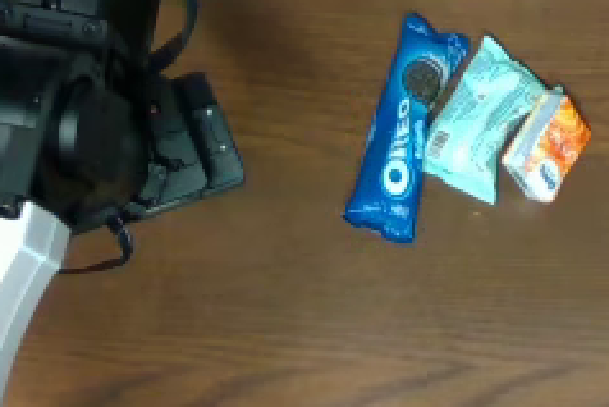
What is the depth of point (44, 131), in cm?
41.6
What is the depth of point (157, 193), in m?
0.59
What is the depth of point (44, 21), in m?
0.48
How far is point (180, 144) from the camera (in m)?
0.60
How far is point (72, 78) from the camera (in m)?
0.43
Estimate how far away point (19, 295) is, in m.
0.43
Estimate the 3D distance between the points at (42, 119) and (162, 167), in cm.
16.2
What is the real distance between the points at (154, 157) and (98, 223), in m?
0.07
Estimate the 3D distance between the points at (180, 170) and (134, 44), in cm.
10.5
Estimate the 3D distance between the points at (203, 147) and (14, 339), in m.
0.19
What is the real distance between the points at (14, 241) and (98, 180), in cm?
5.7
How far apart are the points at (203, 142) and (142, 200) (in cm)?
4.5
